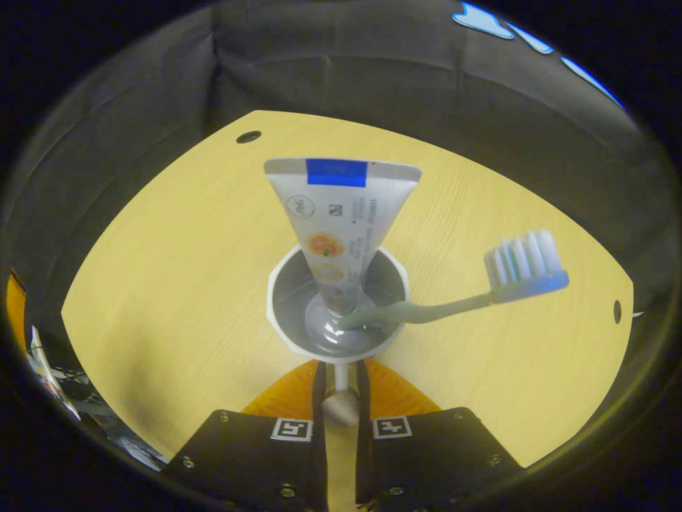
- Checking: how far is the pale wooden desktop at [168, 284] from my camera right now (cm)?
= 26.1
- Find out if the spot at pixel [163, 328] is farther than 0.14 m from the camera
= yes
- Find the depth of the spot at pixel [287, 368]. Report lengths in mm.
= 213
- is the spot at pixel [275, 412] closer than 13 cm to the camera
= yes
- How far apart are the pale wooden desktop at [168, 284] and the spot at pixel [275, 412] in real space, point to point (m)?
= 0.290
